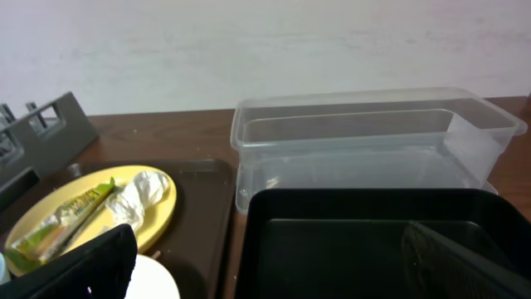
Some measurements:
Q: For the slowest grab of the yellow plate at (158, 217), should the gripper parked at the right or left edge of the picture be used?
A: right
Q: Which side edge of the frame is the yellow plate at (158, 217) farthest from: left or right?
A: right
